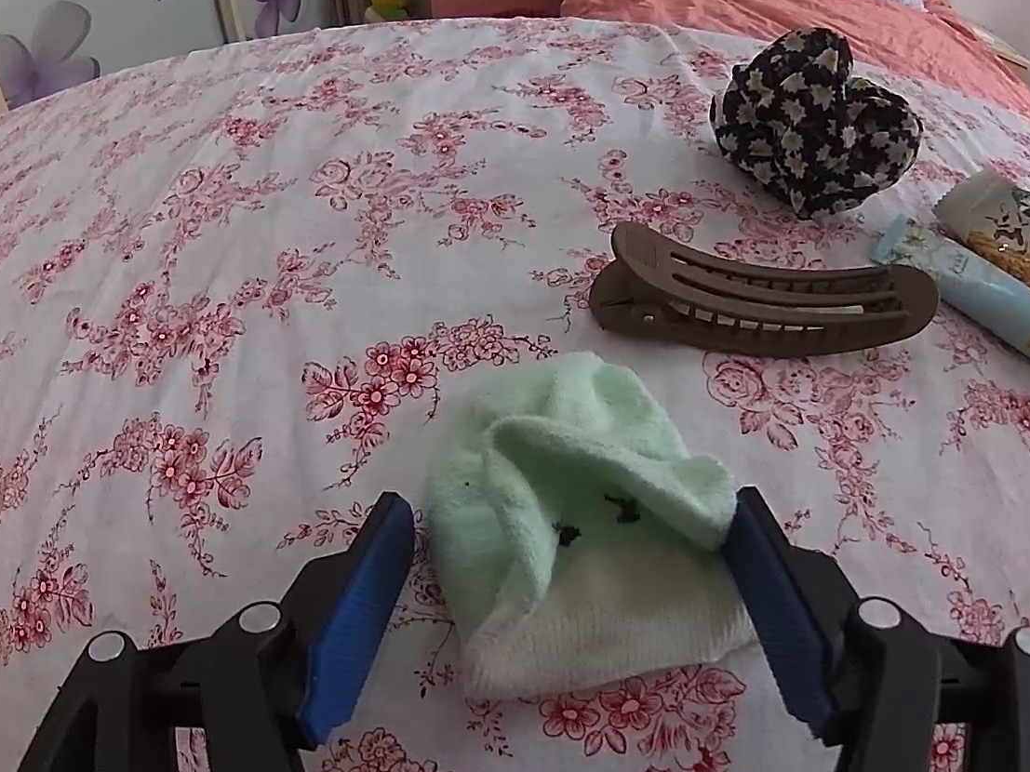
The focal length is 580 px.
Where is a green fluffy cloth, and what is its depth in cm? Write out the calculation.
Location: (576, 526)
Opposite edges: (431, 552), (735, 486)
Apparent size = √((735 - 431)² + (552 - 486)²) = 311 px
True size ≈ 6.3 cm
Depth = focal length × true size / apparent size = 580 × 6.3 / 311 = 11.7 cm
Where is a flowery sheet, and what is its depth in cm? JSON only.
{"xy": [147, 334], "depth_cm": 15.4}
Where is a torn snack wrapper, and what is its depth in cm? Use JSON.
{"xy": [1016, 229], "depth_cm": 19.1}
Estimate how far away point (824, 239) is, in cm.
19.5
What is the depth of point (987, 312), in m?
0.17
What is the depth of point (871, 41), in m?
1.20
